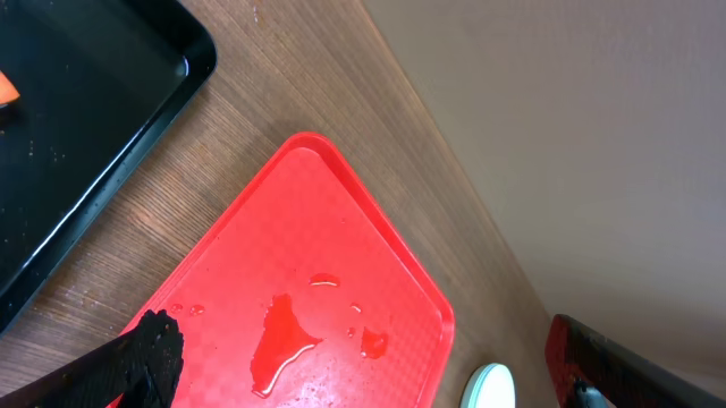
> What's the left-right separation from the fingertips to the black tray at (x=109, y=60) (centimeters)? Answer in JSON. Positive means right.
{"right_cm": -18.5}
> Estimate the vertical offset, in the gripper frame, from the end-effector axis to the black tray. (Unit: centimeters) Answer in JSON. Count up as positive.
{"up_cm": 5.0}
